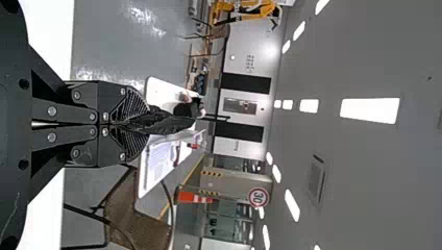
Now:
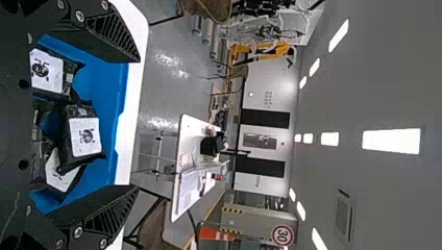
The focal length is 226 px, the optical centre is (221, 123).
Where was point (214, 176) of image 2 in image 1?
[189, 145]
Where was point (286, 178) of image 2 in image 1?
[264, 143]
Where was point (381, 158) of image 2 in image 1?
[357, 127]
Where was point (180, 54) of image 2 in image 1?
[153, 8]
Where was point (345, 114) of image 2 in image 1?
[326, 81]
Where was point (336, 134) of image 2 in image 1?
[315, 101]
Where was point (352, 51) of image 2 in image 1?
[340, 14]
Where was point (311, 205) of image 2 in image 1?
[286, 169]
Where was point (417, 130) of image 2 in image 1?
[396, 100]
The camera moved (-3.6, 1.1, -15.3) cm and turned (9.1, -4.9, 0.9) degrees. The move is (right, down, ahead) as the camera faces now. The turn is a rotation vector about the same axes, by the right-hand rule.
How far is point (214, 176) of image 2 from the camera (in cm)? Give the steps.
Same point in image 1: (189, 145)
Lens distortion: small
With the camera's turn undone = (189, 145) rotated by (-9.1, 4.9, -0.9) degrees = (209, 182)
Parallax in y = 182 - 176 = 6 px, too small to triangulate
Estimated depth ≈ 212.9 cm
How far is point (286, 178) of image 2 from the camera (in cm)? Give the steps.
Same point in image 1: (264, 143)
Lens distortion: small
With the camera's turn undone = (264, 143) rotated by (-9.1, 4.9, -0.9) degrees = (287, 180)
Parallax in y = 180 - 178 = 2 px, too small to triangulate
Estimated depth ≈ 932.7 cm
